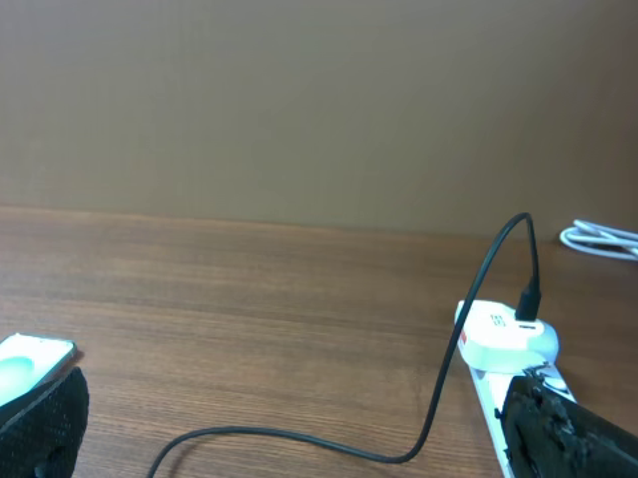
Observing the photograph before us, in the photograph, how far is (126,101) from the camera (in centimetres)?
58.3

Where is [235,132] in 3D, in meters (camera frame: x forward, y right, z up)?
(0.595, -0.116, 0.149)

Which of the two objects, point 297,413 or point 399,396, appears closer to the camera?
point 297,413

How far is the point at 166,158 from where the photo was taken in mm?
616

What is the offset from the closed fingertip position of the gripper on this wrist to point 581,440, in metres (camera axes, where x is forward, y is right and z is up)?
(-0.022, 0.048, 0.001)

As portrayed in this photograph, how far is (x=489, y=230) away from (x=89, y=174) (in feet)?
1.98

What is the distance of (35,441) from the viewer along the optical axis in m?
0.07

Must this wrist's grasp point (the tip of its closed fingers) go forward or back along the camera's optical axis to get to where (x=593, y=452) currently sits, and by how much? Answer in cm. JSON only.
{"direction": "back", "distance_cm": 2.5}

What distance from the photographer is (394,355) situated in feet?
1.28

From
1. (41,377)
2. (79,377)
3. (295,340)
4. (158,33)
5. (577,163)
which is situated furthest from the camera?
(577,163)

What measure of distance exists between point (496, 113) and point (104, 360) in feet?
1.76

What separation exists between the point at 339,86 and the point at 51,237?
0.44 m

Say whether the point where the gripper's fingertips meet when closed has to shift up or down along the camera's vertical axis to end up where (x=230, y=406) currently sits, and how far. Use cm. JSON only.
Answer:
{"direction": "down", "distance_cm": 9.4}

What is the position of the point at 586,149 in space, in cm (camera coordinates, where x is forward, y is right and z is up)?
(58.6, 35.4, 11.9)

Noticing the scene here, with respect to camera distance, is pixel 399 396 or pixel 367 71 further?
pixel 367 71

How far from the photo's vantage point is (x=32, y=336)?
384 millimetres

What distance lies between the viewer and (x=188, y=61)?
557 mm

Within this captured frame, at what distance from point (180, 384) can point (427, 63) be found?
1.531 feet

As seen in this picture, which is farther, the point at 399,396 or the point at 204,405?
the point at 399,396

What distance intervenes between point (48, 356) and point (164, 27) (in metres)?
0.42

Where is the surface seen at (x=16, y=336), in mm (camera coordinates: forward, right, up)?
(371, -272, -88)

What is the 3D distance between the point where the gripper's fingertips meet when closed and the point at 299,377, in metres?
0.28

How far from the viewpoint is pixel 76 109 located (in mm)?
590

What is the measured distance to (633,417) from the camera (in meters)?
0.34

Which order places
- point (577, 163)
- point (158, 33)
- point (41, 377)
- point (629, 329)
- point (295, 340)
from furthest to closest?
point (577, 163), point (158, 33), point (629, 329), point (295, 340), point (41, 377)

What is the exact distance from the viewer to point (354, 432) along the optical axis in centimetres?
31.3

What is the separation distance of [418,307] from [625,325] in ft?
0.69
